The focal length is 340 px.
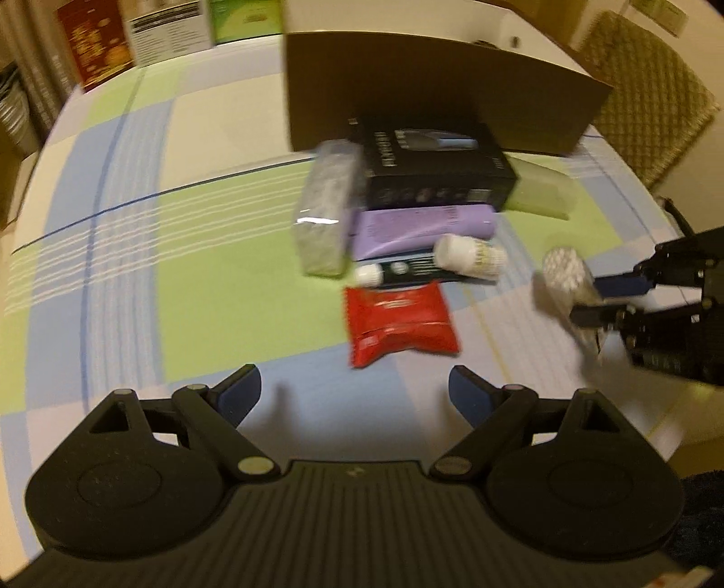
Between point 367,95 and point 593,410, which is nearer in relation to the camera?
point 593,410

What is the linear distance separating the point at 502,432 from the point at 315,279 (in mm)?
172

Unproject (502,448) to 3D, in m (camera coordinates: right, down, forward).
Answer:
(0.032, 0.035, 0.067)

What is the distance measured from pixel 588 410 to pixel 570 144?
1.214 feet

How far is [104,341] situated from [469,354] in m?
0.253

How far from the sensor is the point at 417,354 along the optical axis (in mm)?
210

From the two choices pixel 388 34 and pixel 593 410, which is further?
pixel 388 34

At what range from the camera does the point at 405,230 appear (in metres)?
0.235

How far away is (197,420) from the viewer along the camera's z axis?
74 mm

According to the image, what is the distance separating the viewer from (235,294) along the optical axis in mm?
214

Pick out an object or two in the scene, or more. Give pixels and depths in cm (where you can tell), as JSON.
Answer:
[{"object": "brown cardboard box", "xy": [430, 85], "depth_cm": 23.9}, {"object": "black box", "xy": [434, 172], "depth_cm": 22.9}, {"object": "white bottle", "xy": [470, 255], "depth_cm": 21.7}, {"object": "grey clear-wrapped packet", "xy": [326, 208]}, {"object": "counter", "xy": [135, 226], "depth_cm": 22.7}, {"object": "red pouch", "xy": [397, 326], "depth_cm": 19.8}]

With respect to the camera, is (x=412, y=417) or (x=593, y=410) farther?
(x=412, y=417)

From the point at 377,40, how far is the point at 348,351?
0.220 metres

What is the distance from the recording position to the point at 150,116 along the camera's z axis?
291 mm

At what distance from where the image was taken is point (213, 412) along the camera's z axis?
0.080m

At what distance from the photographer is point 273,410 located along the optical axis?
0.186 meters

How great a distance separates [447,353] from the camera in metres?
0.213

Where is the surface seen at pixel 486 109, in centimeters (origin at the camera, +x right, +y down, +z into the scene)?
(11.5, -17.3, 26.7)
